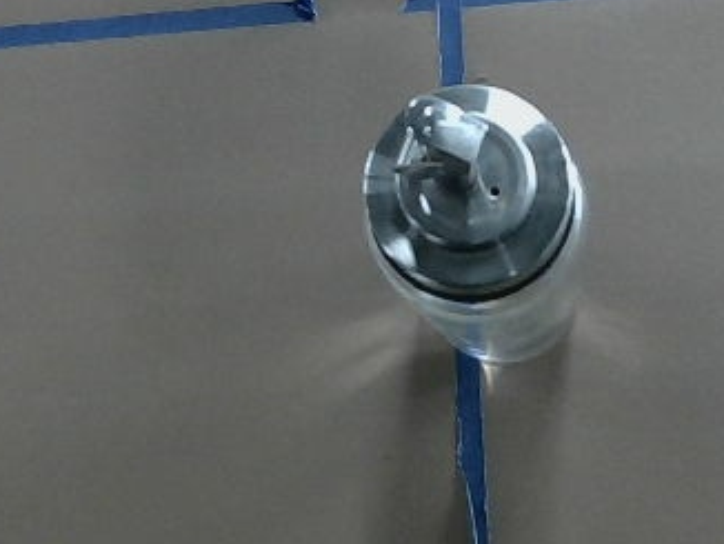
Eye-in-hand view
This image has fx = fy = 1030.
What is the distance between the camera and point 225,98 in m?
=> 0.438 m
Camera-to-point 358,214 range in m?
=> 0.421 m
the camera and point 298,338 more than 0.3 m apart?
=> Yes
Point 334,85: less than 0.3 m from camera?
=> No
Judging from the image, how far is point 334,85 from point 576,218 in m?
=> 0.198 m
Estimate the distance that separates point 272,103 and point 358,214. (Unit: m)
=> 0.062 m
